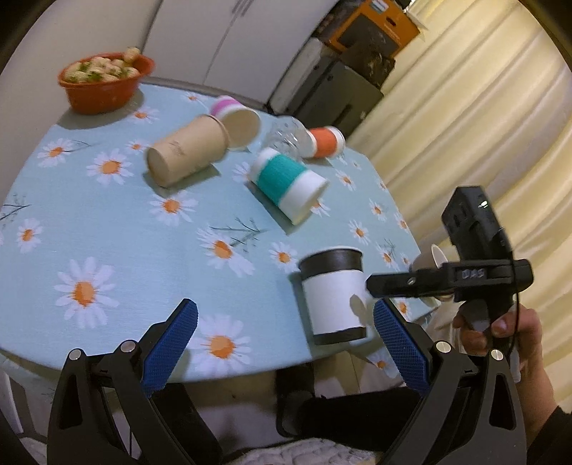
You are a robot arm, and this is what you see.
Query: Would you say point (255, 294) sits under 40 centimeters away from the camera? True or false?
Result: True
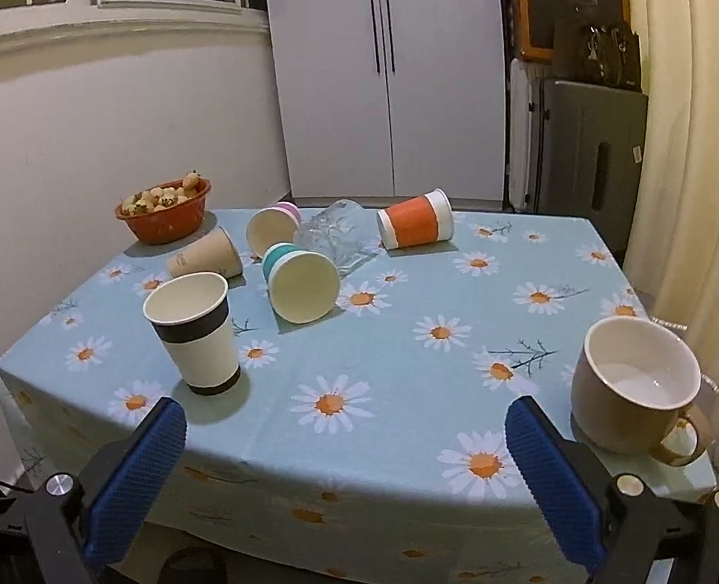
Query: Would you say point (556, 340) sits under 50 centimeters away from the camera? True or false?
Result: True
